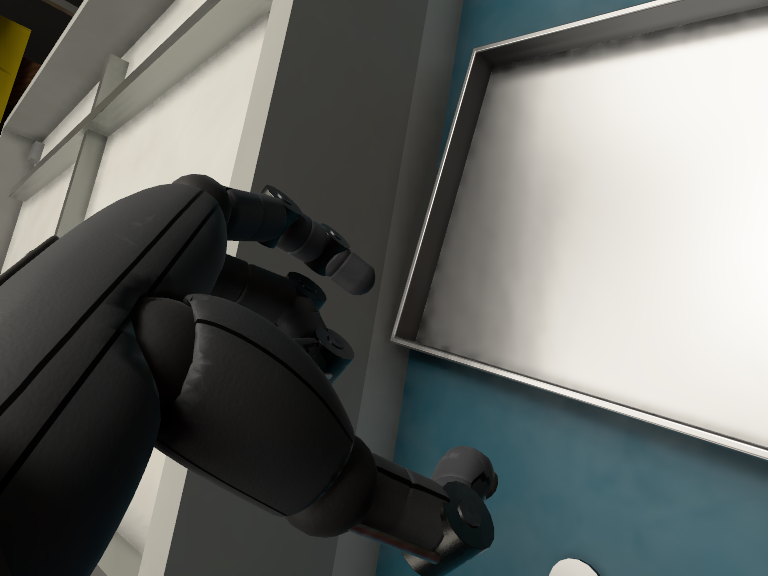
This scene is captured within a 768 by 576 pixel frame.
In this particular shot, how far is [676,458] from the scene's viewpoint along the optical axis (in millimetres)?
299

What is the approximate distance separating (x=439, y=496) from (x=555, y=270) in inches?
11.71

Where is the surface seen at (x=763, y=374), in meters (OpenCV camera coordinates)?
(0.192, 0.044, 0.275)

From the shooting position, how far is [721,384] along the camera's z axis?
0.287 meters

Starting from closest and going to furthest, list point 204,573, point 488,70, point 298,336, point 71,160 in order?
point 298,336 → point 204,573 → point 488,70 → point 71,160

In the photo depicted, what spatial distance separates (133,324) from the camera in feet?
0.248

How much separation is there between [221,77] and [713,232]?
759 millimetres

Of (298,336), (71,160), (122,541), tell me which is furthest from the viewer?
(71,160)

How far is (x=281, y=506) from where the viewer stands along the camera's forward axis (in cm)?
8.8

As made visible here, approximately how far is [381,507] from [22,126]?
2445 millimetres

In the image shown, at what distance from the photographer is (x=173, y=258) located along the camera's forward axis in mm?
89

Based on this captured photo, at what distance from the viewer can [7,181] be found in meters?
2.086

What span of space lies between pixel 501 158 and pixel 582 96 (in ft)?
0.244

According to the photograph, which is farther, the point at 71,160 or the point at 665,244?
the point at 71,160

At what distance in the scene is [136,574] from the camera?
570mm

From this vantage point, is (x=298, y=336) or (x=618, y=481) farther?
(x=618, y=481)

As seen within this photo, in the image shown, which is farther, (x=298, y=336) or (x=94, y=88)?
(x=94, y=88)

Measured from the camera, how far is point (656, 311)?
0.321 m

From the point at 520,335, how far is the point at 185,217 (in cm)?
31.9

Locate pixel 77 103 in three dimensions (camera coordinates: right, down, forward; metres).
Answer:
(-0.995, -0.599, 1.766)

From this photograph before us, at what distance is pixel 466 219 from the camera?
450 millimetres

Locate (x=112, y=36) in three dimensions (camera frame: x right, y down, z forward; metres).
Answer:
(-0.680, -0.630, 1.363)
